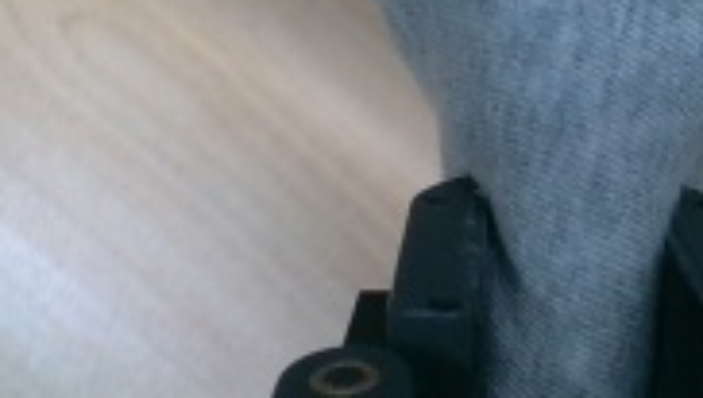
Compute the depth of the spot at (438,264) in camera coordinates. Report lengths in cm. Roughly is fine. Answer: 8 centimeters
How much farther away does the spot at (121,90) sit than the small grey knit cloth at (565,86), in cm? Roughly is fine. Answer: 14 centimeters
Estimate the camera's range to the spot at (125,380). Report lengths in cm. Roughly is fine. Answer: 21 centimeters
Figure out whether the spot at (48,86) or the spot at (573,5) is nearer the camera. Answer: the spot at (573,5)
the spot at (5,187) further than 10 centimeters from cam Answer: yes
